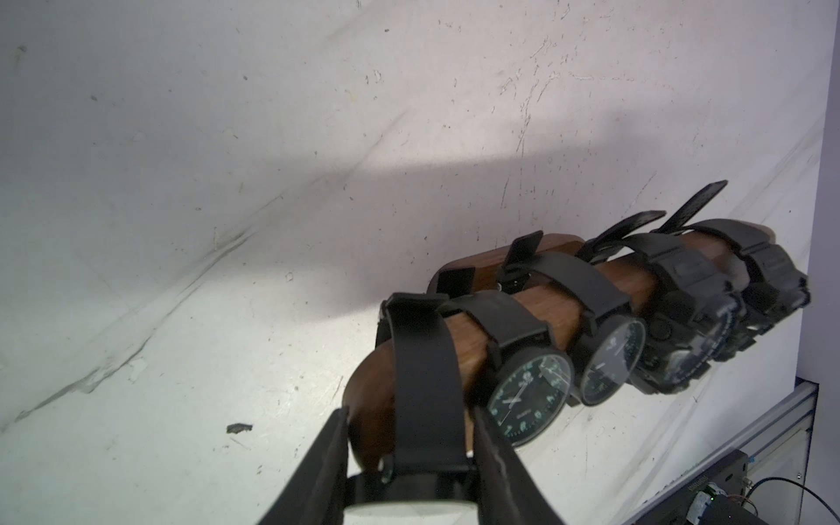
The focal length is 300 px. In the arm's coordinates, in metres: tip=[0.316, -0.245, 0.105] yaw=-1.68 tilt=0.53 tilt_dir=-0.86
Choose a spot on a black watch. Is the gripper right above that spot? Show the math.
Black watch: pixel (422, 362)
Spot straight below the gripper: (413, 425)
Offset right in the image ≈ -0.004 m
Offset up in the image ≈ 0.027 m
Image right, in the arm's axes = (cos(yaw), sin(yaw)) = (cos(-1.68), sin(-1.68)) = (-0.109, -0.994)
Image up, in the arm's axes = (-sin(yaw), cos(yaw)) = (0.994, -0.109)
Move = offset right * image right + offset up * image up = -0.004 * (-0.109, -0.994) + 0.027 * (0.994, -0.109) = (0.027, 0.001) m
New position = tip + move = (0.316, -0.245) + (0.027, 0.001) = (0.343, -0.244) m
Length of the move = sqrt(0.027^2 + 0.001^2) = 0.027 m
Lined up (within 0.02 m)? 0.027 >= 0.02, so no
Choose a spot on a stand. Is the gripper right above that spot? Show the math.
Stand: pixel (561, 309)
Spot straight below the gripper: (413, 425)
Offset right in the image ≈ 0.056 m
Offset up in the image ≈ 0.031 m
Image right, in the arm's axes = (cos(yaw), sin(yaw)) = (cos(-1.68), sin(-1.68)) = (-0.109, -0.994)
Image up, in the arm's axes = (-sin(yaw), cos(yaw)) = (0.994, -0.109)
Move = offset right * image right + offset up * image up = 0.056 * (-0.109, -0.994) + 0.031 * (0.994, -0.109) = (0.025, -0.059) m
New position = tip + move = (0.316, -0.245) + (0.025, -0.059) = (0.341, -0.304) m
Length of the move = sqrt(0.025^2 + (-0.059)^2) = 0.064 m
Lined up (within 0.02 m)? 0.064 >= 0.02, so no
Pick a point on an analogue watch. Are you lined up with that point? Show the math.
Analogue watch: pixel (530, 396)
Spot straight below the gripper: (413, 425)
Offset right in the image ≈ 0.034 m
Offset up in the image ≈ 0.010 m
Image right, in the arm's axes = (cos(yaw), sin(yaw)) = (cos(-1.68), sin(-1.68)) = (-0.109, -0.994)
Image up, in the arm's axes = (-sin(yaw), cos(yaw)) = (0.994, -0.109)
Move = offset right * image right + offset up * image up = 0.034 * (-0.109, -0.994) + 0.010 * (0.994, -0.109) = (0.006, -0.035) m
New position = tip + move = (0.316, -0.245) + (0.006, -0.035) = (0.322, -0.280) m
Length of the move = sqrt(0.006^2 + (-0.035)^2) = 0.036 m
Lined up (within 0.02 m)? 0.036 >= 0.02, so no
